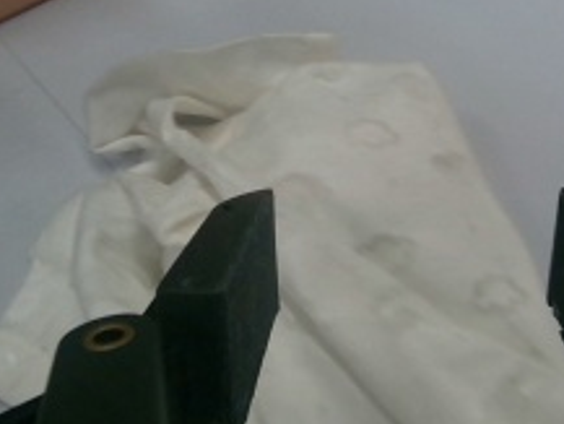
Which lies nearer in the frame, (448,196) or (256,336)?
(256,336)

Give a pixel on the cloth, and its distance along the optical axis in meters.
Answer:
[385,240], 0.207 meters

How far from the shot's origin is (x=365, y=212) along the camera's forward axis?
214 millimetres

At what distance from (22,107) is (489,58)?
0.785 ft

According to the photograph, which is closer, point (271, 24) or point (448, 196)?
point (448, 196)

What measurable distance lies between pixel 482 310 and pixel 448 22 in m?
0.18

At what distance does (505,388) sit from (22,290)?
0.19 metres

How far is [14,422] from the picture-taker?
0.07 metres

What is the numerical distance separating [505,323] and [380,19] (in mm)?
190

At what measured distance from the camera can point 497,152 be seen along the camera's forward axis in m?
0.24

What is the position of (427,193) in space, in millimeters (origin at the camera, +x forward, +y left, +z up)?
(216, -57, 7)

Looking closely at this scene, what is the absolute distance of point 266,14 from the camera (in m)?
0.32

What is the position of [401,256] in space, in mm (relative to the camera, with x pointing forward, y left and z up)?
(202, -44, -16)

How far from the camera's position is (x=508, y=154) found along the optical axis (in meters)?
0.23

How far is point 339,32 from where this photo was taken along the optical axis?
0.995ft

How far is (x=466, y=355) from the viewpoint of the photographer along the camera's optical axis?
6.86 inches

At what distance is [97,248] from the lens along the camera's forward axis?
0.727 feet

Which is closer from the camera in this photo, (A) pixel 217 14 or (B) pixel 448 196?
(B) pixel 448 196
